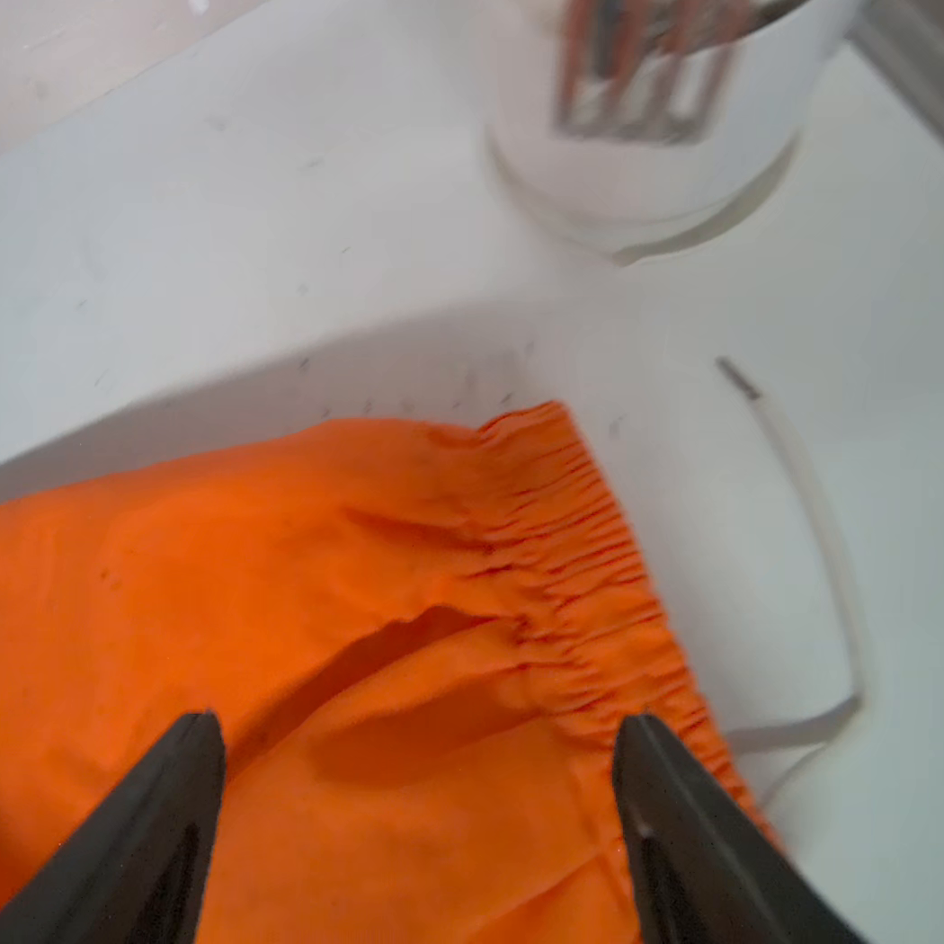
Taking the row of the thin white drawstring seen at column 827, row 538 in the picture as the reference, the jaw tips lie below it.
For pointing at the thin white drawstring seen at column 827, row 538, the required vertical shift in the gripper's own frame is down.
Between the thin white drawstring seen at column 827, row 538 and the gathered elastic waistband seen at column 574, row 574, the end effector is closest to the gathered elastic waistband.
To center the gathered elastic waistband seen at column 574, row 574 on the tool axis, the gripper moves 1.8 inches right and 1.2 inches down.
